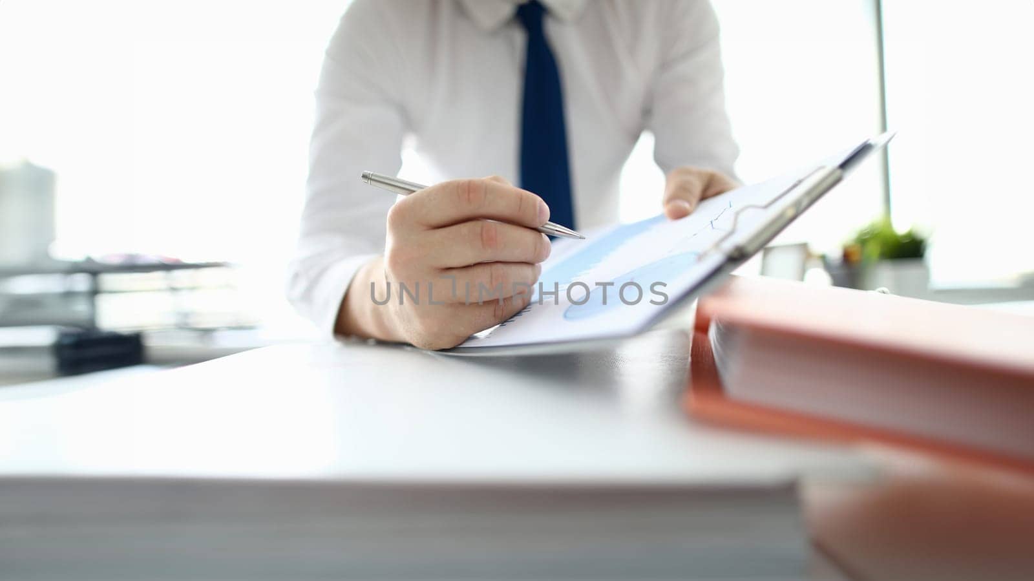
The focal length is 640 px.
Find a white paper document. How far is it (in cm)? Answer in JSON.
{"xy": [631, 269], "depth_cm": 41.0}
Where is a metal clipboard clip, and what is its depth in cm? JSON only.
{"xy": [799, 201], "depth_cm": 29.0}
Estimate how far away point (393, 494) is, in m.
0.21
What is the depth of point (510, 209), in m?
0.40
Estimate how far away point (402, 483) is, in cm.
20.7
